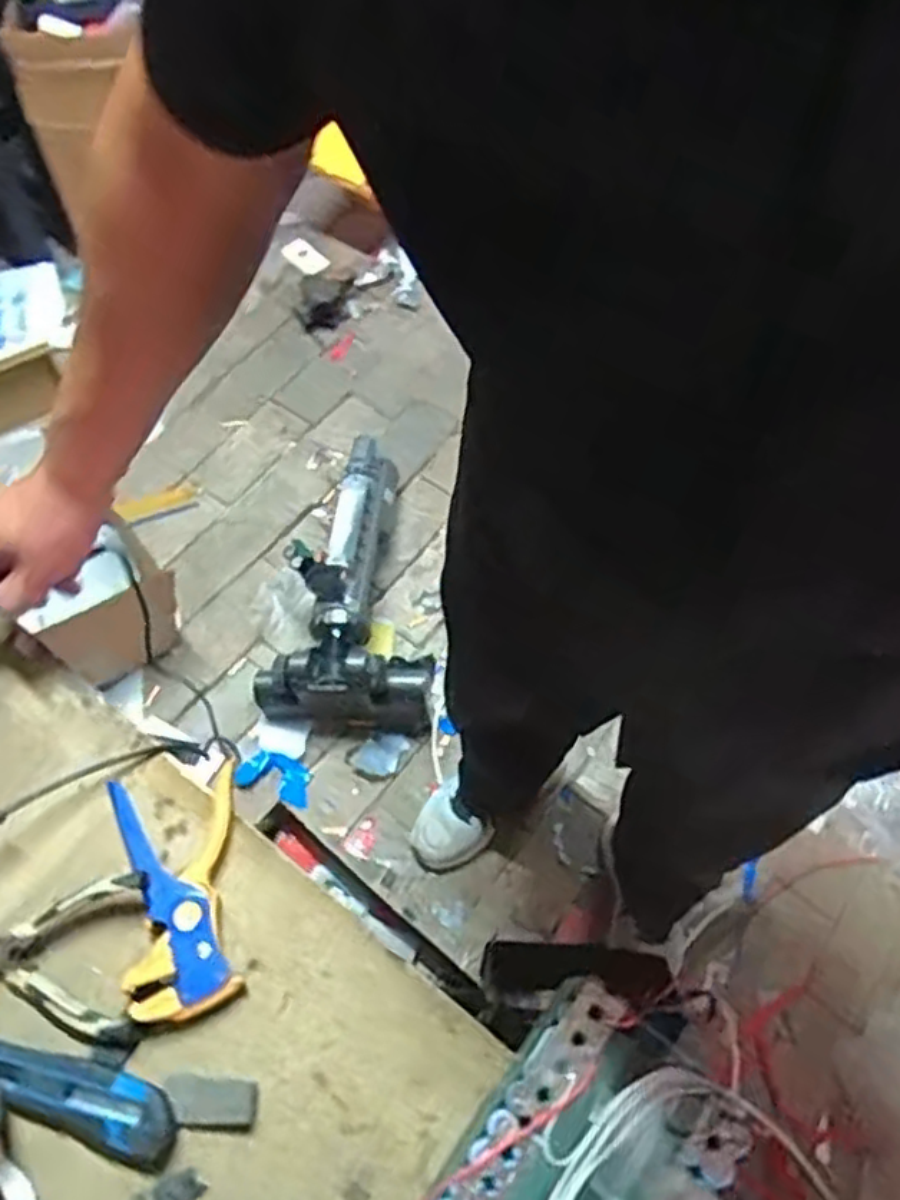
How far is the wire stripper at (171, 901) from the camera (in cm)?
60.7
